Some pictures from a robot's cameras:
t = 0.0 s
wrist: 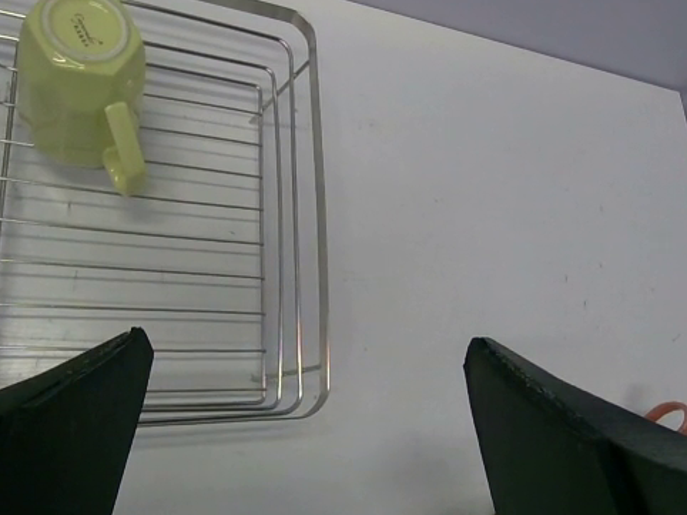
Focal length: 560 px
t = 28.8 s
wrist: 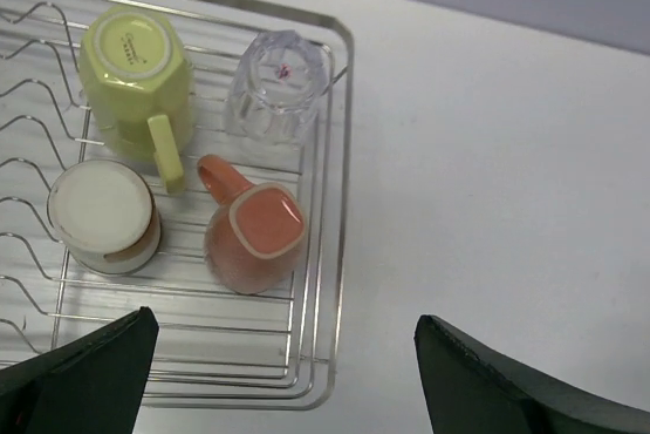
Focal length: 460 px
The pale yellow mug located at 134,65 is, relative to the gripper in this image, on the left.
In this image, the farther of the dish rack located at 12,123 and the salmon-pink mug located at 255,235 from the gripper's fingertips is the dish rack.
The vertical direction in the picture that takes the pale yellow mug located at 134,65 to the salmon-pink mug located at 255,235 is down.
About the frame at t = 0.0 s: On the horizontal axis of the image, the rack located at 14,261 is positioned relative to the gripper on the left.
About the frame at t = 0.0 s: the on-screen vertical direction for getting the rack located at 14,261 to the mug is up
